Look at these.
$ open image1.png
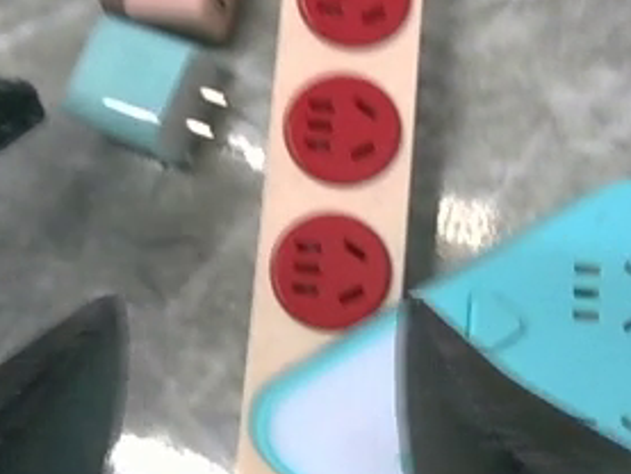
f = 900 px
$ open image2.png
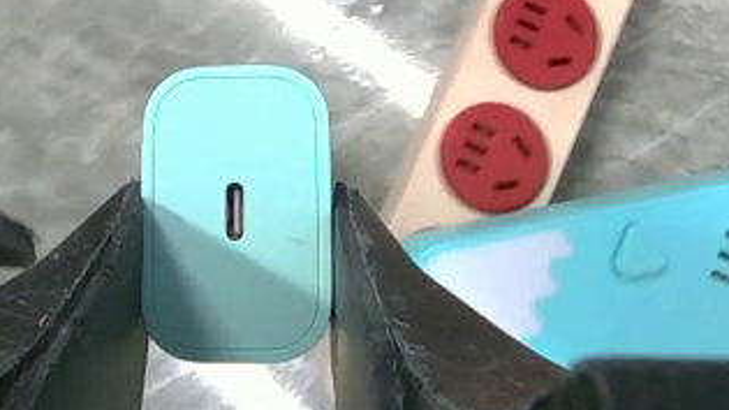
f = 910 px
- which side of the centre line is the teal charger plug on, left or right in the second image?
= left
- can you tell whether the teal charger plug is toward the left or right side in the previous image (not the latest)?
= left
